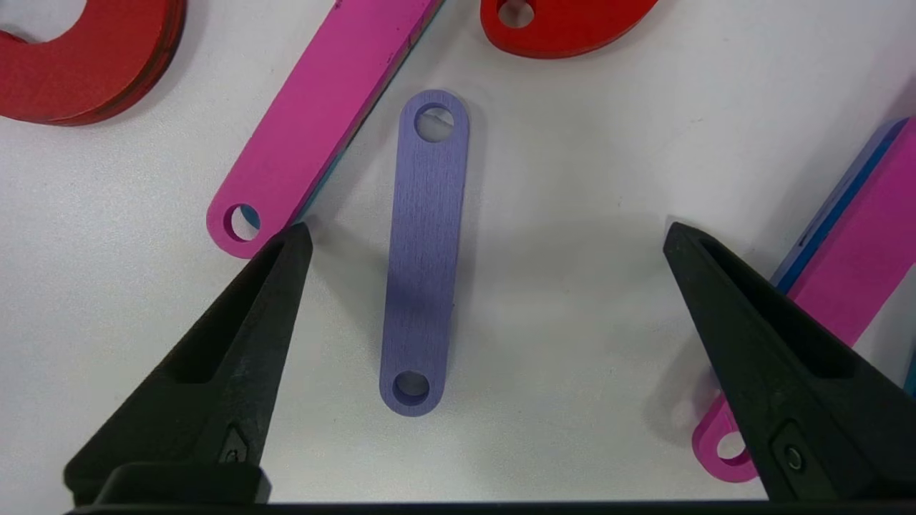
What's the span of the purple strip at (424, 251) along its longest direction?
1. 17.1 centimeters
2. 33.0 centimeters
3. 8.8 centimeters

3

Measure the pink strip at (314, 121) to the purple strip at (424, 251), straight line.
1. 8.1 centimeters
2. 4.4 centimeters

2

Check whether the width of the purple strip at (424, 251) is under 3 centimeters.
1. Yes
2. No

1

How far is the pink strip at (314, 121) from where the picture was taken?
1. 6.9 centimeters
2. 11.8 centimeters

2

